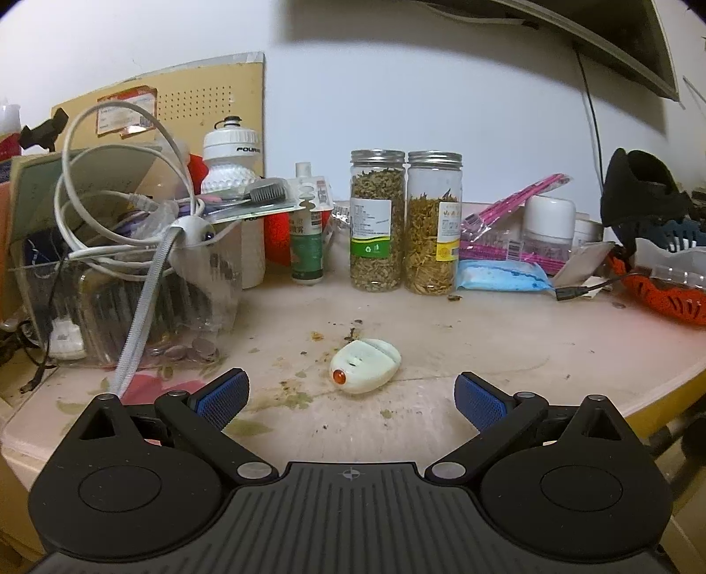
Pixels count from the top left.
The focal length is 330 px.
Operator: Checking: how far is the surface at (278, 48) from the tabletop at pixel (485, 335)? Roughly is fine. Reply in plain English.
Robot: I get 49 cm.
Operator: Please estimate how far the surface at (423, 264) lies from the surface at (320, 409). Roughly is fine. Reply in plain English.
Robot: They're about 21 cm apart.
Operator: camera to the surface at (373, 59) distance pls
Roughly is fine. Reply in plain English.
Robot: Roughly 41 cm from the viewpoint.
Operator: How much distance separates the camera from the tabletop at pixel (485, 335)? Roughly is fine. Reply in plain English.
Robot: About 25 cm.
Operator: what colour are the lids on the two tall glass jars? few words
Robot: silver
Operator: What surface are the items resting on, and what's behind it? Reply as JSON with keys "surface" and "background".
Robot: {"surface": "worn, stained light-coloured tabletop", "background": "plain white wall"}
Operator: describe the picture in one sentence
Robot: A black two-fingered gripper faces a small pale rounded object on a stained table, with jars of dried herbs, bottles, a clear bin of cables and other clutter behind it.
